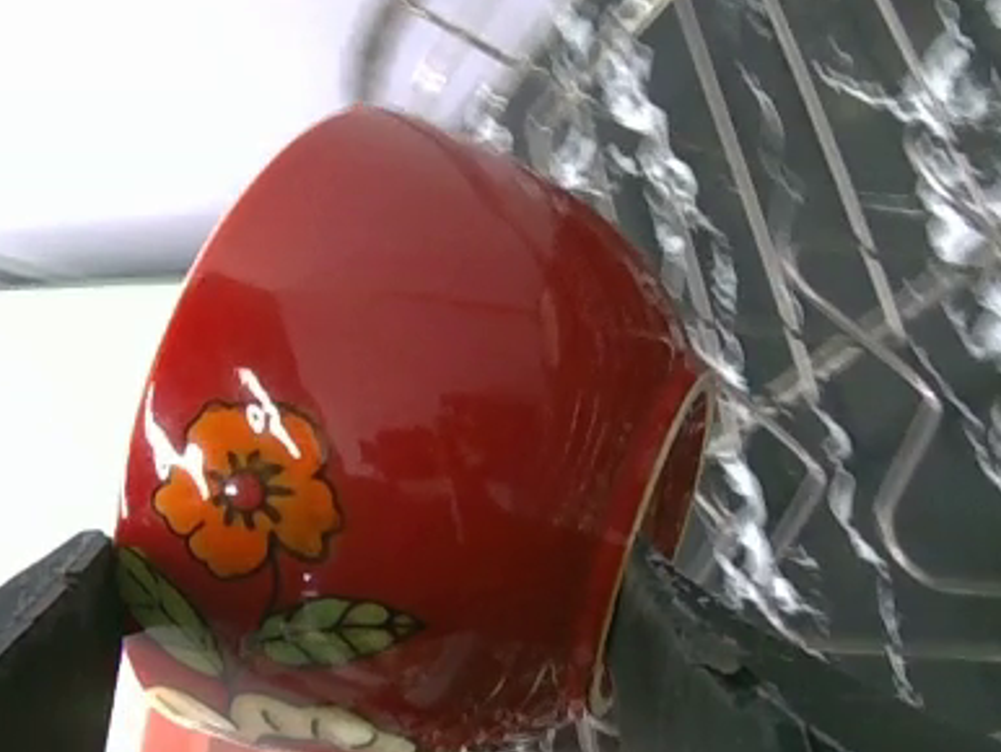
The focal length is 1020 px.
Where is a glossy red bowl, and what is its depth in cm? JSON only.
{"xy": [411, 449], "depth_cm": 12.6}
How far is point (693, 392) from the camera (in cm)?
14.5
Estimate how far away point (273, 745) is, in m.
0.154
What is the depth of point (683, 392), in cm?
14.3
